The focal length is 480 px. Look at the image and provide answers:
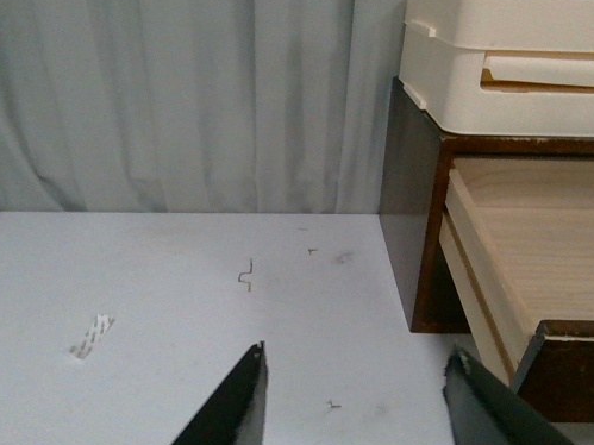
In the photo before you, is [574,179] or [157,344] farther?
[157,344]

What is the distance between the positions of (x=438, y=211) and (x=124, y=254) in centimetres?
41.6

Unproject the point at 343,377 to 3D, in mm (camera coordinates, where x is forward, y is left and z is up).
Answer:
(439, -44, -146)

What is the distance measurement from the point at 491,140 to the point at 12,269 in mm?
572

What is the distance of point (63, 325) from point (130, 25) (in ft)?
1.18

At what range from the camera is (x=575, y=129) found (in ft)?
1.28

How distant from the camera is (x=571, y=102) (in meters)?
0.38

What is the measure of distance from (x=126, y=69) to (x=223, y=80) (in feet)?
0.40

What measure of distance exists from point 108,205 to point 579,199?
608 mm

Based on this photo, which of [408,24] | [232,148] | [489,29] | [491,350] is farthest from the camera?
[232,148]

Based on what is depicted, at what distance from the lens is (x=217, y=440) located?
2.74 inches

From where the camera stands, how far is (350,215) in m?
0.73

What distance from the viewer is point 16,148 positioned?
658 mm

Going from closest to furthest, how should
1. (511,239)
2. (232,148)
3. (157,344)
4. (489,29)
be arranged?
(489,29), (511,239), (157,344), (232,148)

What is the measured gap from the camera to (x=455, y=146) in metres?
0.40

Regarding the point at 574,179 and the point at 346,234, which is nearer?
the point at 574,179

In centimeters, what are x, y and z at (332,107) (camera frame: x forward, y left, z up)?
(63.6, -4.7, 15.1)

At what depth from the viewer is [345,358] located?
1.513 feet

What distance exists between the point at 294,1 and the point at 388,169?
23.5 cm

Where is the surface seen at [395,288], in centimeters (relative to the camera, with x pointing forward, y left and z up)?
(56.6, -11.9, -8.0)

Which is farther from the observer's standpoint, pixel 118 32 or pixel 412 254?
pixel 118 32

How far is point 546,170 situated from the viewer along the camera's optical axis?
413 mm

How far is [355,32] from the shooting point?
0.58 meters
